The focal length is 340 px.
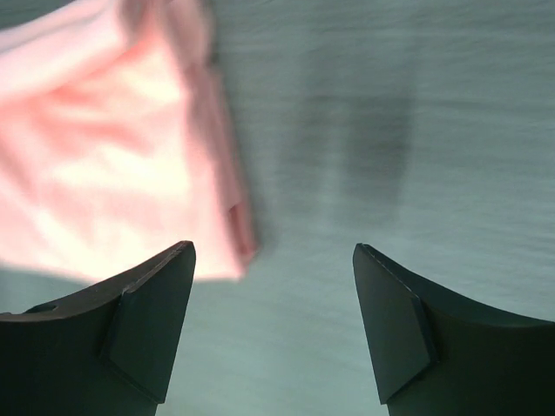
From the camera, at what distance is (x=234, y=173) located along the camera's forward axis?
0.237 meters

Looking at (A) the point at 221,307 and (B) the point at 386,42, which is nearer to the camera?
(B) the point at 386,42

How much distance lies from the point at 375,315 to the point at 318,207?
0.387 ft

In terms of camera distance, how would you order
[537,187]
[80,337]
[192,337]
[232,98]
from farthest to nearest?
[192,337], [232,98], [537,187], [80,337]

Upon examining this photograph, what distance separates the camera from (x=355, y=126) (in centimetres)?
20.3

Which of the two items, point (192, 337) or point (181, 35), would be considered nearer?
point (181, 35)

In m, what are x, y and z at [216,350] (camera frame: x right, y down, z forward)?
(-0.054, 0.126, 0.300)

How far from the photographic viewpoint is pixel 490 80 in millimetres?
171

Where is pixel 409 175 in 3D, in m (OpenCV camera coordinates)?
(0.077, -0.019, 0.198)

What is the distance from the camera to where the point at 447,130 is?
0.606ft

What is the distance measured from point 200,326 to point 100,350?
243mm

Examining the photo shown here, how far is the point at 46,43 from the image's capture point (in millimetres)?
220

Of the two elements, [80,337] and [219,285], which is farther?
[219,285]

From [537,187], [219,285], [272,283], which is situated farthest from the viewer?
[219,285]

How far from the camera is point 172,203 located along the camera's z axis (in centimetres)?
24.7

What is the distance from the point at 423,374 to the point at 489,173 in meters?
0.144

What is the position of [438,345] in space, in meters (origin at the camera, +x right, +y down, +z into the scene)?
(0.033, 0.028, 0.070)

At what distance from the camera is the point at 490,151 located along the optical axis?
17.9 cm

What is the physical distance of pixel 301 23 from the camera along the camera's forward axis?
20.0 cm

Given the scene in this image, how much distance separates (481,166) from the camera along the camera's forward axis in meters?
0.183

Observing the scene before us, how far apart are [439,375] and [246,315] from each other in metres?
0.221

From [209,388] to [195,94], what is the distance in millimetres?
262

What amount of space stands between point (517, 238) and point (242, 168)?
17.2cm
